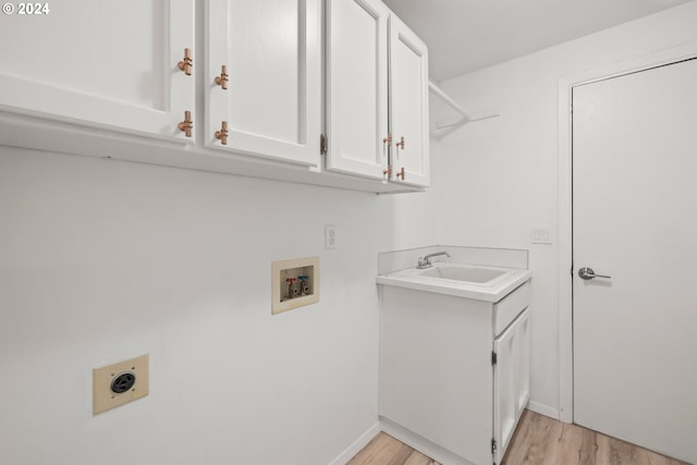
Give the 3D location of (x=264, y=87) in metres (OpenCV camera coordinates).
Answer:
(-0.24, -0.42, 0.86)

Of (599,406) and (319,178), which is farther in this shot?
(599,406)

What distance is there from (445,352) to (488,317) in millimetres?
305

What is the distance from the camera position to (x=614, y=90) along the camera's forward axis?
1.75 meters

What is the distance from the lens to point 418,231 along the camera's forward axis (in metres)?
2.22

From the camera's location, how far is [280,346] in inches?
50.3

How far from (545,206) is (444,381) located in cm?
132

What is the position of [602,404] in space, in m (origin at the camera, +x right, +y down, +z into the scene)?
(1.53, 1.03, 1.80)

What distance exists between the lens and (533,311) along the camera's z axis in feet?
6.68

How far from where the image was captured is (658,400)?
5.37 feet

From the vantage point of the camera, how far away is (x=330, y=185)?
57.0 inches

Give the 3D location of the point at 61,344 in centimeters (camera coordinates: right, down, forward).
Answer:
(-74, 29, 77)

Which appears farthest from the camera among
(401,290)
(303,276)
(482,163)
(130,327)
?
(482,163)

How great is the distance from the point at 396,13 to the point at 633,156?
5.11ft

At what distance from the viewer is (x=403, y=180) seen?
4.69 ft

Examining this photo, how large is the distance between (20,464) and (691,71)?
3.03 metres

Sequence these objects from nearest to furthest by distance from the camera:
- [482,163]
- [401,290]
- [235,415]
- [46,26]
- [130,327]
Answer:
[46,26], [130,327], [235,415], [401,290], [482,163]

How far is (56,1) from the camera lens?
54 cm

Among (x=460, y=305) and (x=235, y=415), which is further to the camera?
(x=460, y=305)

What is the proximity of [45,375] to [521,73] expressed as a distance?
2.78m

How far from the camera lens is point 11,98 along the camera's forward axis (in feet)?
1.64

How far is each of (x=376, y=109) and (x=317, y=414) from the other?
1436mm
